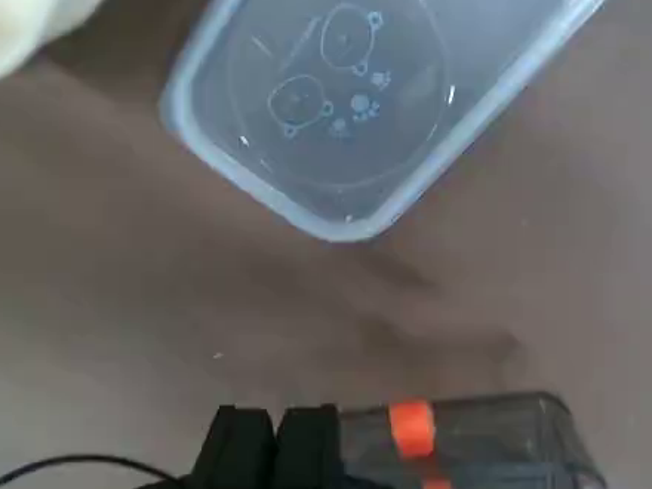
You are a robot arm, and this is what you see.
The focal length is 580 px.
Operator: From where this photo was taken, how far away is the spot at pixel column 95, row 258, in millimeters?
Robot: 285 mm
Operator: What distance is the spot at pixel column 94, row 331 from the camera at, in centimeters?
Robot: 31 cm
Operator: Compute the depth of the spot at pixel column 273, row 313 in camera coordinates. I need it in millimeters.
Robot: 294 mm
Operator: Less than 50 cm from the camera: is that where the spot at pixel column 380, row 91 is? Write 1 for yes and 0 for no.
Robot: 1
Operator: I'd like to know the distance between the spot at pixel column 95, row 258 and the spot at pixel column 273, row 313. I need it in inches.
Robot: 4 in
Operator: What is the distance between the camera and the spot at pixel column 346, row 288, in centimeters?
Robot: 28 cm
